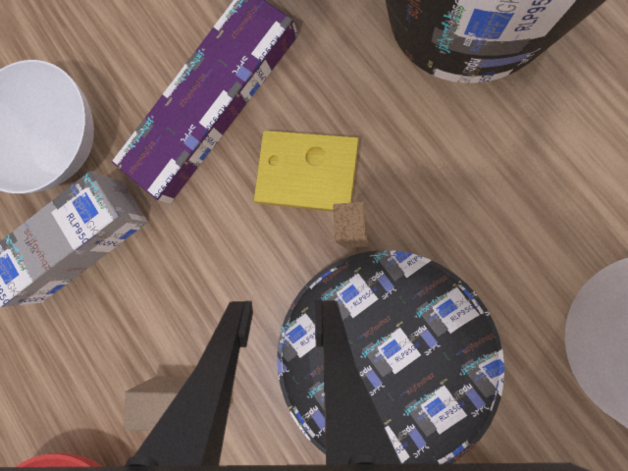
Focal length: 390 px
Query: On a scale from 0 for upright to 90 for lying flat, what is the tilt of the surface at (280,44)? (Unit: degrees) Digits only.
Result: 1
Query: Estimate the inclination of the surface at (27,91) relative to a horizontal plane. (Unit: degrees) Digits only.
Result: 55
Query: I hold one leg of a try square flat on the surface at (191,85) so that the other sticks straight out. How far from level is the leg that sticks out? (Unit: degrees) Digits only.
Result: 90
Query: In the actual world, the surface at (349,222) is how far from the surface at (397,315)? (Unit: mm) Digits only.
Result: 102
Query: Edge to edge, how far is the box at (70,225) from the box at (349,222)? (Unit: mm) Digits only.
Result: 165
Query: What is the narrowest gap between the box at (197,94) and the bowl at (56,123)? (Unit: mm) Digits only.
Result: 20
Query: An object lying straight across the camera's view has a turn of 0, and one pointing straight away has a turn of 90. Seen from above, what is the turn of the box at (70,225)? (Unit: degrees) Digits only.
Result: 35
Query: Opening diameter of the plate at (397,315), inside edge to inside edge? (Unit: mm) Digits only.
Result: 154
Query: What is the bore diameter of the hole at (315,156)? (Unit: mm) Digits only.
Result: 16
